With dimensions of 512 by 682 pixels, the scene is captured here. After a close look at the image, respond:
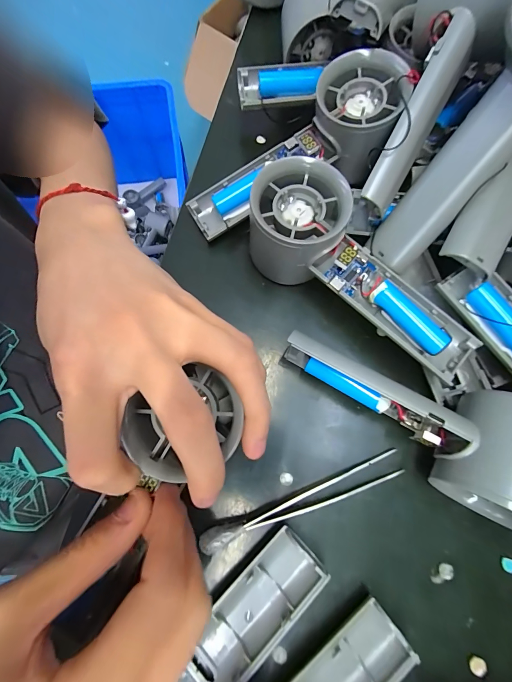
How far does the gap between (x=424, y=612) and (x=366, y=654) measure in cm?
3.8

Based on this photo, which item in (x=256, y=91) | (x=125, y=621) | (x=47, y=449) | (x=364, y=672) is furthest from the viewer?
(x=47, y=449)

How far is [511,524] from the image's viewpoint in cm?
17.1

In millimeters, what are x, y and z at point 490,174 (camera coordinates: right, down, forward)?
(128, -91, 170)

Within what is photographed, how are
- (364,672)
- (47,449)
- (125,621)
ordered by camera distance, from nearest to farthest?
(125,621) → (364,672) → (47,449)

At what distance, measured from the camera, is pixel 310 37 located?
227 mm

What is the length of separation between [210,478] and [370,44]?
0.263m

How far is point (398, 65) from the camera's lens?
19.2 centimetres

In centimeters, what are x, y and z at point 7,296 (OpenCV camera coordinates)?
(-18.9, -3.4, 23.7)

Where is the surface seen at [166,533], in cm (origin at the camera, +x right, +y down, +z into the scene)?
(-3.6, 7.7, 12.5)

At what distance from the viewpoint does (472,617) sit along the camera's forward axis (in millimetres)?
171

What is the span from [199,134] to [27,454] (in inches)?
34.72

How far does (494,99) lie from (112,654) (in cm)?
28.8

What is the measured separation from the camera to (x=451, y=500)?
7.28 inches

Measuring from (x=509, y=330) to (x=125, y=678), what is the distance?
229 mm

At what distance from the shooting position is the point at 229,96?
0.856 feet

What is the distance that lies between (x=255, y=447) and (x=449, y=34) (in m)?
0.245

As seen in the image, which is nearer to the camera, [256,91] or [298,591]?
[298,591]

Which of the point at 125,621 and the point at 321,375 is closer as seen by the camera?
the point at 125,621

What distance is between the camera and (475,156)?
0.170m

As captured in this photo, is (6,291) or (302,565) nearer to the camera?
(302,565)

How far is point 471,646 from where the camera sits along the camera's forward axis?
6.57 inches

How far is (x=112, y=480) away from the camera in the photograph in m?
0.117
